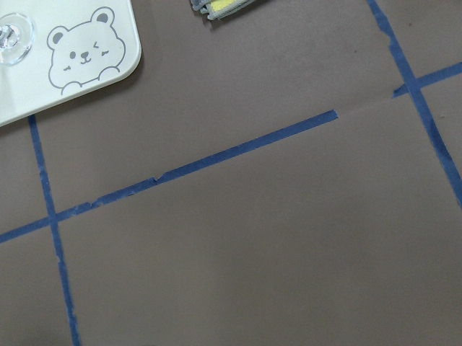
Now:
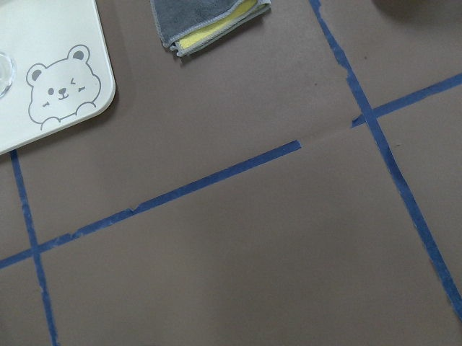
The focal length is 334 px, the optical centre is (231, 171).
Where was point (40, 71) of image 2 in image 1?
[61, 34]
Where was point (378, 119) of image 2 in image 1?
[422, 89]
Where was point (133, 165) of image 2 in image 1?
[157, 133]
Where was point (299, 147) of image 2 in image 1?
[336, 117]
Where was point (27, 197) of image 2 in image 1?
[45, 163]
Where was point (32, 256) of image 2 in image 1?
[49, 225]
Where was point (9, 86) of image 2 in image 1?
[28, 49]
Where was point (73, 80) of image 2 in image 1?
[96, 43]
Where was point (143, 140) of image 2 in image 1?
[168, 108]
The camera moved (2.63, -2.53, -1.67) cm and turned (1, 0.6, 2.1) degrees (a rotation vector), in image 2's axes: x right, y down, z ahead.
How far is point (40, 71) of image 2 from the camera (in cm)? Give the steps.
Same point in image 1: (61, 34)
Lens distortion: small
Corrected for the turn = (61, 34) rotated by (-1, -0.6, -2.1) degrees = (53, 46)
Disparity in y = 46 − 71 = -25 px
Pixels from centre = 46 − 171 = -125 px
Depth = (focal length × move down − pixels from centre × move ahead) / disparity = (334 × (-2.53) − (-125) × (-1.67)) / (-25) = (-845.02 − 208.75) / (-25) = -1053.77 / (-25) = 42.2 cm
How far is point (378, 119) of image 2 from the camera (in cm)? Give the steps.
Same point in image 1: (422, 89)
Lens distortion: small
Corrected for the turn = (422, 89) rotated by (-1, -0.6, -2.1) degrees = (414, 89)
Disparity in x = 414 − 378 = 36 px
Pixels from centre = 414 − 231 = 183 px
Depth = (focal length × move right − pixels from centre × move ahead) / disparity = (334 × 2.63 − 183 × (-1.67)) / 36 = (878.42 − (-305.61)) / 36 = 1184.03 / 36 = 32.9 cm
